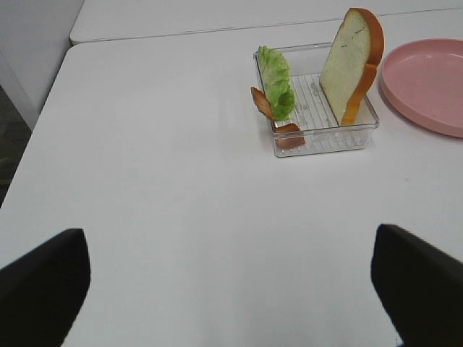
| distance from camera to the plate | 57 cm |
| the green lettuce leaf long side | 10 cm |
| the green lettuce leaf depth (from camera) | 50 cm |
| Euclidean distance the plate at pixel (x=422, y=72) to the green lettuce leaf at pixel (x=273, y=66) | 25 cm |
